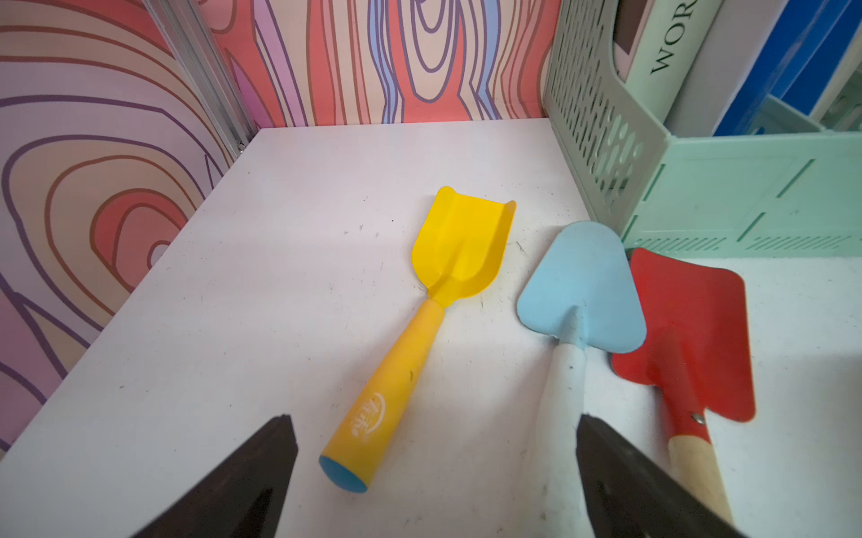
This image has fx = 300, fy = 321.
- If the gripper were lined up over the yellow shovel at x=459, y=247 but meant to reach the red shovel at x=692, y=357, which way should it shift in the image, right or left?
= right
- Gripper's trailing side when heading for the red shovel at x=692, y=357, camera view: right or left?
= left
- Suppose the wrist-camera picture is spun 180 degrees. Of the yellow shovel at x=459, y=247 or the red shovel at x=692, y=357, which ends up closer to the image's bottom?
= the yellow shovel
